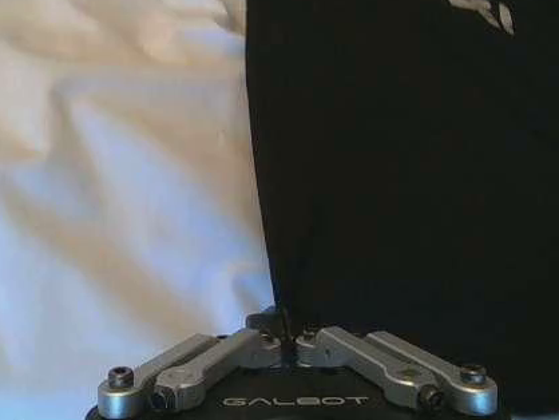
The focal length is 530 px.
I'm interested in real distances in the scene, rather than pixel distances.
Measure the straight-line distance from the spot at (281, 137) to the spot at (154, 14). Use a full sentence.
Measured point to point, the spot at (281, 137) and the spot at (154, 14) are 0.121 m apart.
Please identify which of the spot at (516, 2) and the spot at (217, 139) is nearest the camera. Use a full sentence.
Between the spot at (217, 139) and the spot at (516, 2), the nearer to the camera turns out to be the spot at (217, 139).
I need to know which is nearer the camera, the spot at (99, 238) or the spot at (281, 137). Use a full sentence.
Between the spot at (99, 238) and the spot at (281, 137), the one that comes first in depth is the spot at (99, 238).
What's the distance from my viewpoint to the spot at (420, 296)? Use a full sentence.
The camera is separated from the spot at (420, 296) by 0.304 m.
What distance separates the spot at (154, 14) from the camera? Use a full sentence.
The camera depth at the spot at (154, 14) is 0.336 m.
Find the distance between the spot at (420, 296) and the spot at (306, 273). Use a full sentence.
The spot at (420, 296) and the spot at (306, 273) sit about 0.073 m from each other.
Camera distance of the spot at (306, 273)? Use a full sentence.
In this image, the depth of the spot at (306, 273) is roughly 0.277 m.
